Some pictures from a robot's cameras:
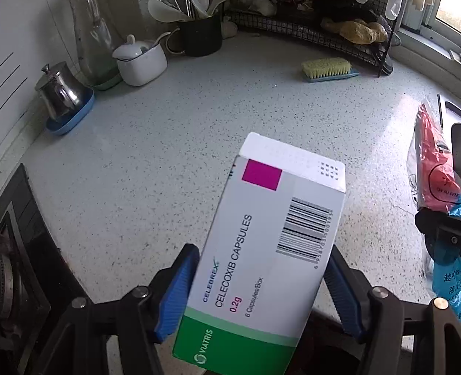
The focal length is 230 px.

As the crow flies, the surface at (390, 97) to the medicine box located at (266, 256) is 38.8 centimetres.
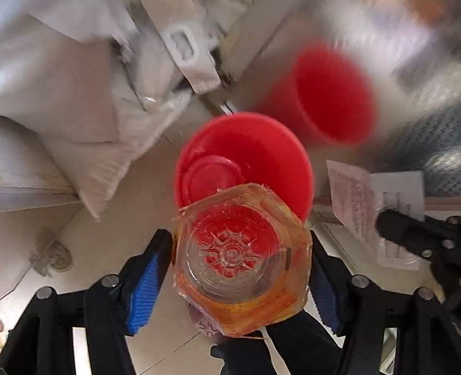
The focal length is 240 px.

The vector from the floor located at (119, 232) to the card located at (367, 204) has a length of 53.9 centimetres.
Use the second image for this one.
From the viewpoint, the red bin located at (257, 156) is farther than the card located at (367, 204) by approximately 35.7 centimetres.
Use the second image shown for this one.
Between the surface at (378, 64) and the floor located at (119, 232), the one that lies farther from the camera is the floor located at (119, 232).
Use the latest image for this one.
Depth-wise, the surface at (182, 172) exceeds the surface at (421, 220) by 25.3 centimetres.
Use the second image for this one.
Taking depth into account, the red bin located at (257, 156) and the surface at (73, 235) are 47.6 centimetres apart.
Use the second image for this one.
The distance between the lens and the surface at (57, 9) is 11.2 centimetres.
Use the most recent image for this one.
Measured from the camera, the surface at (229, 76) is 38.7 centimetres away.
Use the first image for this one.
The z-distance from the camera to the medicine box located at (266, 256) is 9.4 centimetres.
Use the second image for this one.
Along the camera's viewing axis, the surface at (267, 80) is 34.5 centimetres out.
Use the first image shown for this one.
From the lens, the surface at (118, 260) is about 22.2 centimetres away.
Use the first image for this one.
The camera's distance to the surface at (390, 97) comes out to 30.2 centimetres.
